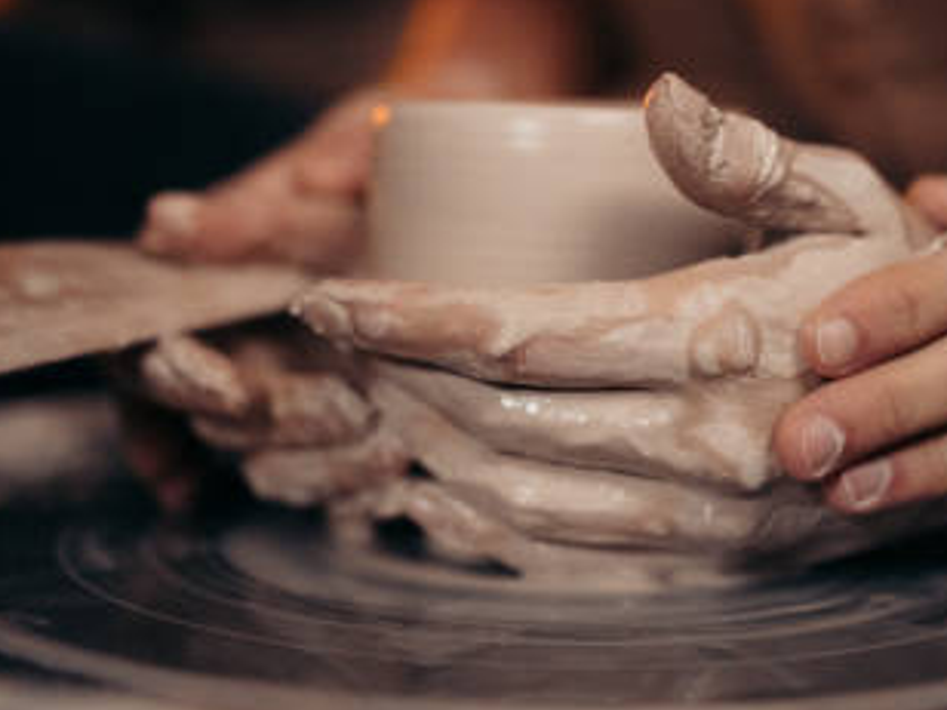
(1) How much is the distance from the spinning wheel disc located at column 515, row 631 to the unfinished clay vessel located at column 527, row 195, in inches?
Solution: roughly 4.1in
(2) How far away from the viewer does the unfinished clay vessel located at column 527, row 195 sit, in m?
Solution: roughly 0.461m
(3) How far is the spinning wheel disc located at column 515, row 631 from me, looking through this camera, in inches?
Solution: roughly 17.0in
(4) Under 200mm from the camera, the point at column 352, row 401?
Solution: no
